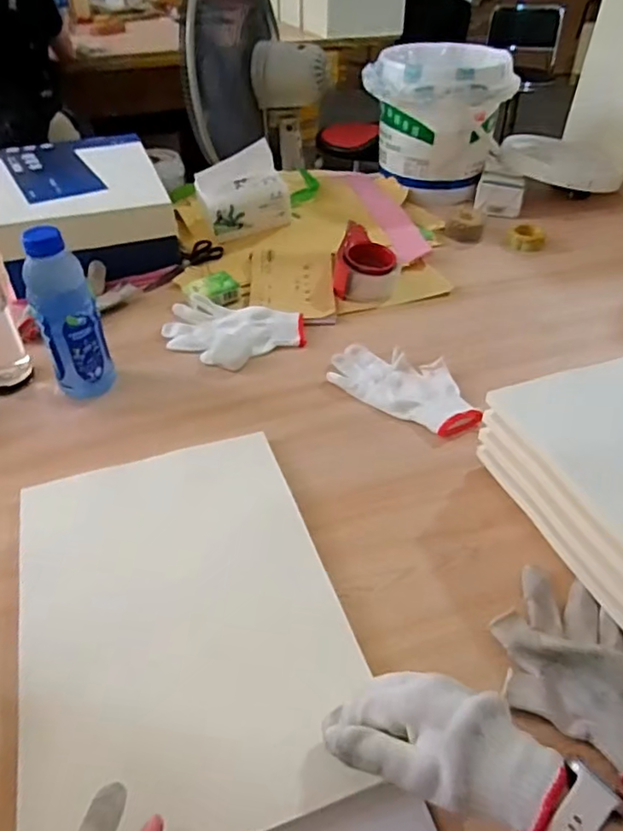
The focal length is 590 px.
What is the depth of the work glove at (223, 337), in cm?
82.5
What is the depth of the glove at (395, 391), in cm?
74.2
